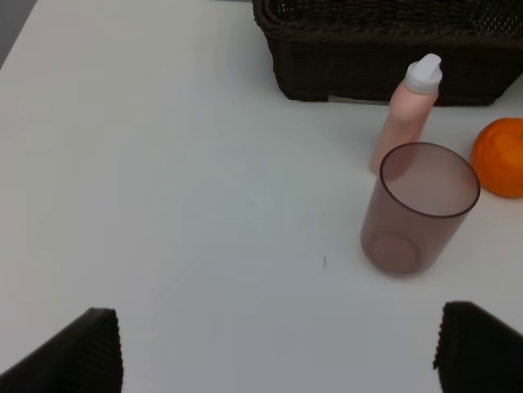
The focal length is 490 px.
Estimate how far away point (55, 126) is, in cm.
48.7
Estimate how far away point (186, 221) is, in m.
0.433
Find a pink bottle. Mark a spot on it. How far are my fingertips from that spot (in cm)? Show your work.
Where the fingertips would meet: at (279, 321), depth ≈ 12.4 cm
Pink bottle: at (406, 111), depth ≈ 40.9 cm
Ahead = object depth − fingertip depth = 40.9 − 12.4 = 28.5 cm
Right of the fingertips ≈ 11.2 cm
Down from the fingertips ≈ -10.2 cm
Straight-line distance = √(ahead² + right² + down²) = √(28.5² + 11.2² + (-10.2)²) = 32.3 cm
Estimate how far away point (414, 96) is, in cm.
40.2
